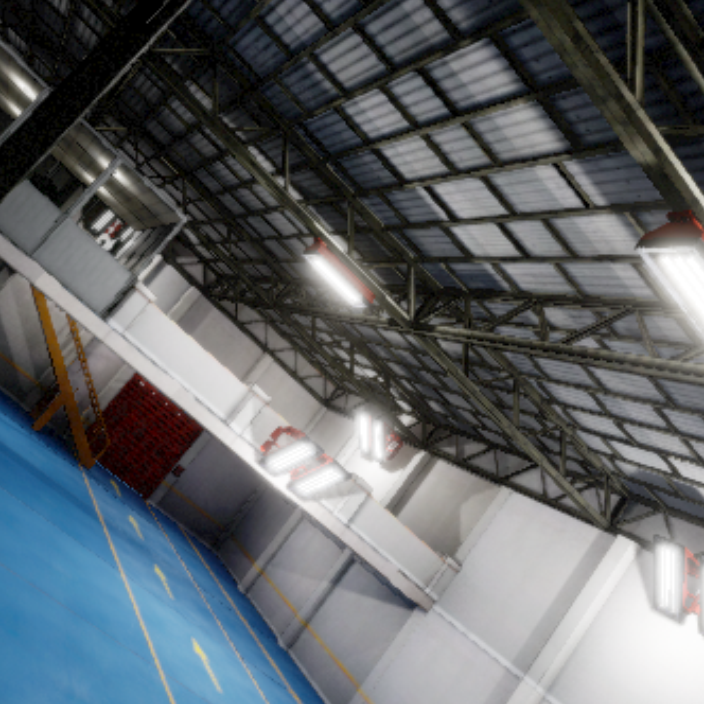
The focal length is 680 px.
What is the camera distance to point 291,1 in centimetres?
942

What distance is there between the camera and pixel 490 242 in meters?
11.9

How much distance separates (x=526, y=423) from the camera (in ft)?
61.5

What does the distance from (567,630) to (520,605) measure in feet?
5.24

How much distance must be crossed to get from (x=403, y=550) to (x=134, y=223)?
39.3 ft

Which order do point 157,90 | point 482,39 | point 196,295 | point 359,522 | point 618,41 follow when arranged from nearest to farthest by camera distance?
point 618,41 < point 482,39 < point 157,90 < point 359,522 < point 196,295

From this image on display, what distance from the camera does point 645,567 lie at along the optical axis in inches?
657

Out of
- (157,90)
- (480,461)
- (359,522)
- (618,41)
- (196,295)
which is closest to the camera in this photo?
(618,41)

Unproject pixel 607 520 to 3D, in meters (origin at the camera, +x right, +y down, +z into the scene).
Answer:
(5.96, 4.01, 17.91)

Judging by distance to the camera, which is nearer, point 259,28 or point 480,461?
point 259,28

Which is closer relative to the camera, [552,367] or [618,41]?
[618,41]

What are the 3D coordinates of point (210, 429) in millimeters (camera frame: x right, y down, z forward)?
(-3425, 1818, 15899)

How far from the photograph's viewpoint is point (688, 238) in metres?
6.55

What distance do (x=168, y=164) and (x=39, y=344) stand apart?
10286mm

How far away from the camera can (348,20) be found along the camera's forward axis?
8.93 meters

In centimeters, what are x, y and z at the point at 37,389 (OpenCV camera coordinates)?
(-1223, 144, 2473)

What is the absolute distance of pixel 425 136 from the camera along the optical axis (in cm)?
1025

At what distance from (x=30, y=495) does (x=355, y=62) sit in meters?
12.0

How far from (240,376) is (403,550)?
1241cm

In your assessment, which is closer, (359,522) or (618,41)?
(618,41)

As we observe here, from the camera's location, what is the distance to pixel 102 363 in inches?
1024

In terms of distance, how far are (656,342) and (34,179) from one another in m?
12.2

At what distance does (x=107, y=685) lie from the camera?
385 inches
